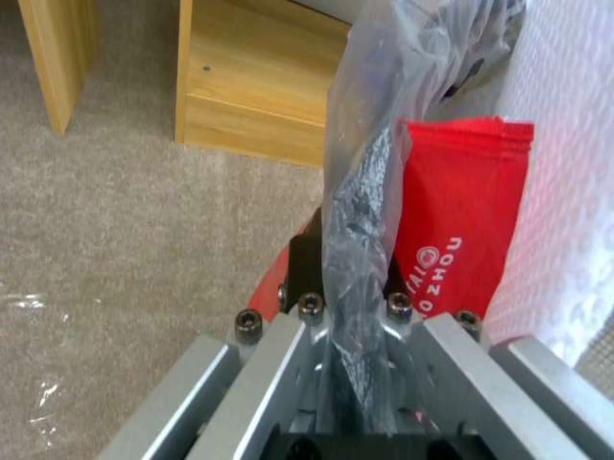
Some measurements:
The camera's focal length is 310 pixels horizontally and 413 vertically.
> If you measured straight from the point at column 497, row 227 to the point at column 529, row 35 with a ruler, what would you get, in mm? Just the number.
64
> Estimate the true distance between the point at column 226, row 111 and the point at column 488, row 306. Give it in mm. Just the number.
539
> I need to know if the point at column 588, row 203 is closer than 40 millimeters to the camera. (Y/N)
N
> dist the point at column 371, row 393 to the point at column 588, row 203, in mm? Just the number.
76
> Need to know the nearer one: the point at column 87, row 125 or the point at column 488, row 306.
point at column 488, row 306
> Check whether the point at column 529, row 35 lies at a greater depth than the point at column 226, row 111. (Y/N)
N
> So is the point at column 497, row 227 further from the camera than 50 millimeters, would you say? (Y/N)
Y
